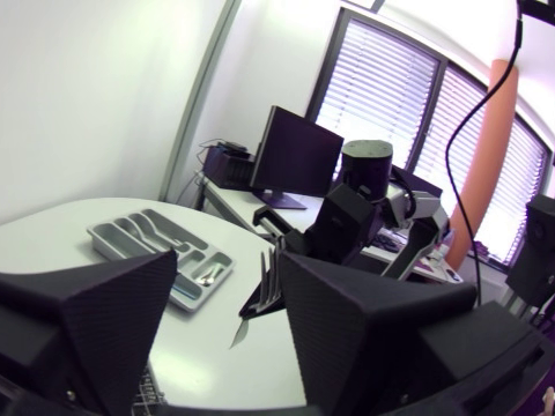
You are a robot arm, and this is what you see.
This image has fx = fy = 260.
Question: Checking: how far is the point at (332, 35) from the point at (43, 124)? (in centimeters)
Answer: ~245.6cm.

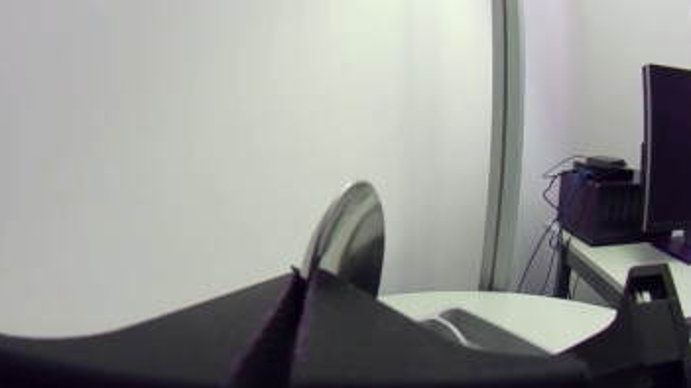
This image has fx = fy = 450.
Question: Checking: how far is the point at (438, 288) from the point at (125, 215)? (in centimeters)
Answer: ~90.5cm.

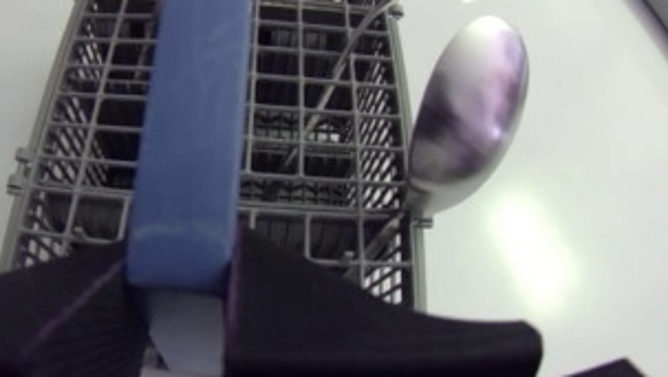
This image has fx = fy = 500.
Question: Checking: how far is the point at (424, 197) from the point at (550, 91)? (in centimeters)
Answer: ~25.4cm.

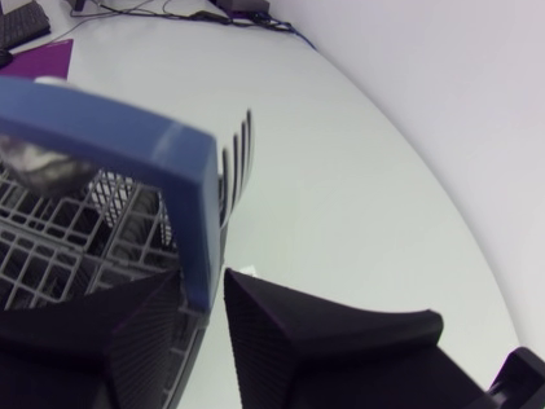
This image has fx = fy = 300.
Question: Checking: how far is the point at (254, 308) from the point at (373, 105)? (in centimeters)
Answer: ~56.5cm.

